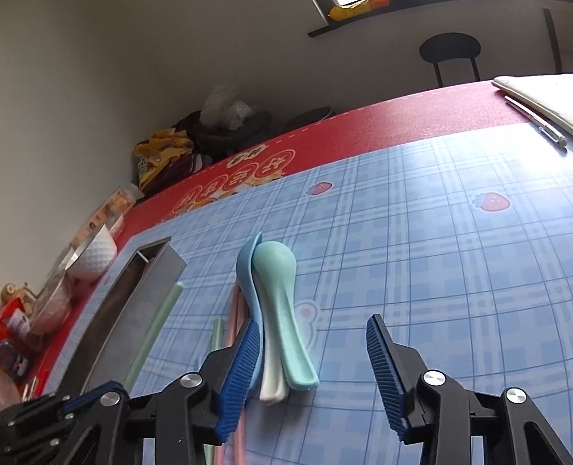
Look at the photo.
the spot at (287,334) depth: 16.9 centimetres
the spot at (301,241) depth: 25.3 centimetres
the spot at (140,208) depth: 79.7 centimetres
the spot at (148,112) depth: 116.5 centimetres
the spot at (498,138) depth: 22.3 centimetres
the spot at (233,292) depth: 24.9 centimetres
